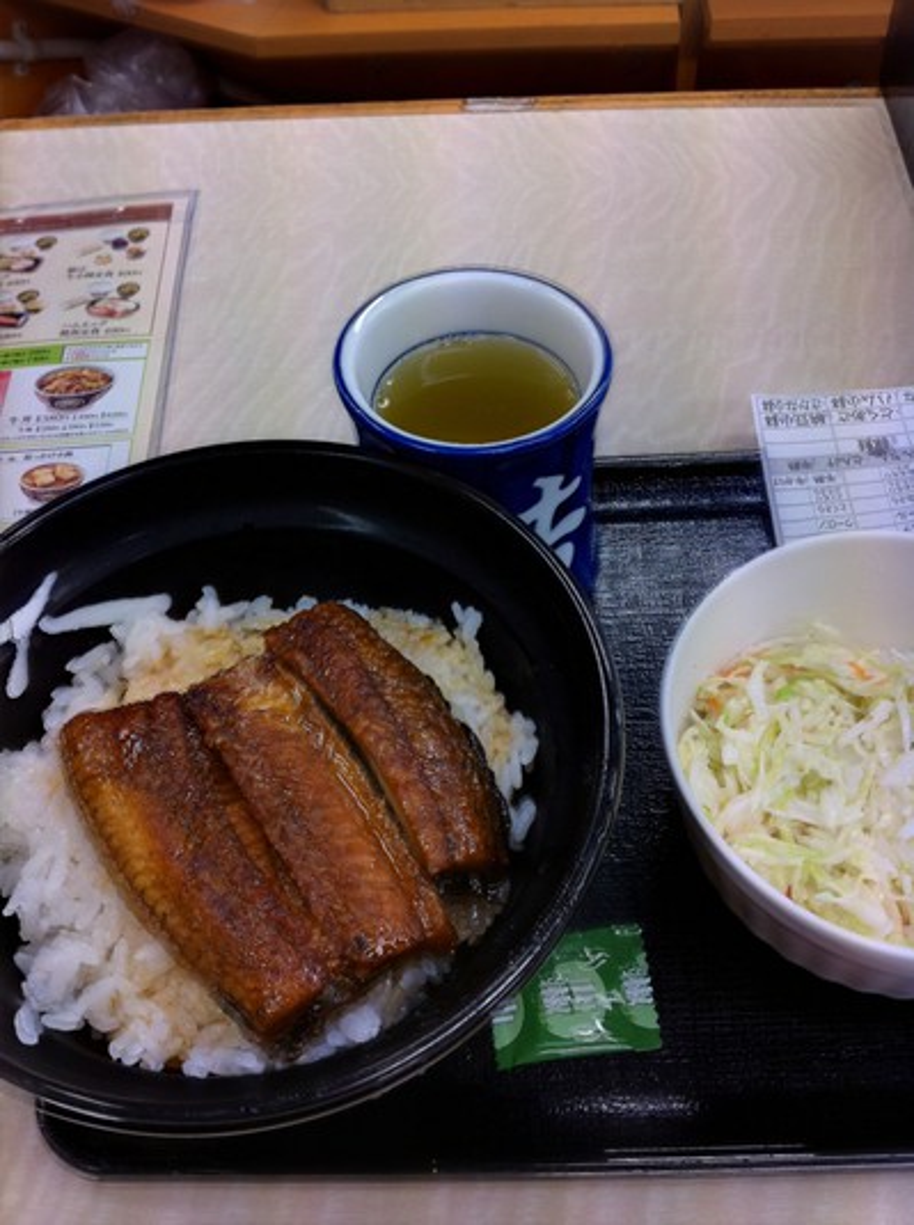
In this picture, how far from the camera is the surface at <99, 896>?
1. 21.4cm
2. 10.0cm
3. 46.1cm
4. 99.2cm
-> 3. 46.1cm
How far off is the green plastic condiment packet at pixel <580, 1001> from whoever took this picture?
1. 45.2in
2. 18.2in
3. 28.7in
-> 2. 18.2in
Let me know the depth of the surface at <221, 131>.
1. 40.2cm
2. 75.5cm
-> 2. 75.5cm
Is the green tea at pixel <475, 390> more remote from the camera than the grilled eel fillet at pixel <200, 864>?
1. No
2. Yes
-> 2. Yes
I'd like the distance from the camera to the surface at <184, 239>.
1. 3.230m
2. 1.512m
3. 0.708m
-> 3. 0.708m
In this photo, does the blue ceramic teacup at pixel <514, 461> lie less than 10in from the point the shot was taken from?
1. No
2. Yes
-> 1. No
